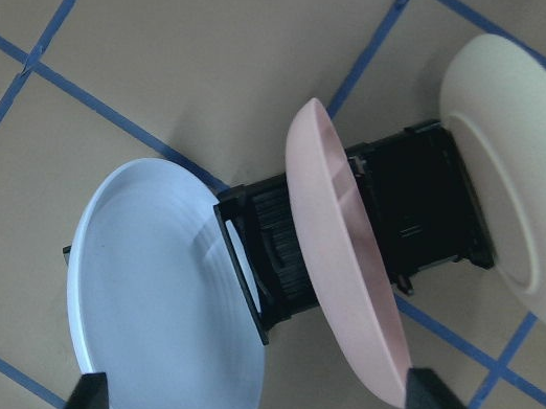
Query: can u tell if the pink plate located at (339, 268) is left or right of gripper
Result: For the pink plate located at (339, 268), it's right.
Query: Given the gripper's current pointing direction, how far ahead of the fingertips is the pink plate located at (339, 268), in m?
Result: About 0.083 m, forward only.
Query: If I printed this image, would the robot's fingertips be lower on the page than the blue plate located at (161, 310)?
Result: Yes.
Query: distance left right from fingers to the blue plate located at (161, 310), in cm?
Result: Estimate: 5.1 cm to the left.
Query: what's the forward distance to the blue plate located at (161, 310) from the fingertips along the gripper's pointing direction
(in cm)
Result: I'd say 16.8 cm.
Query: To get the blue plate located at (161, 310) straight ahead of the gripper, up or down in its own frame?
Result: Go down.
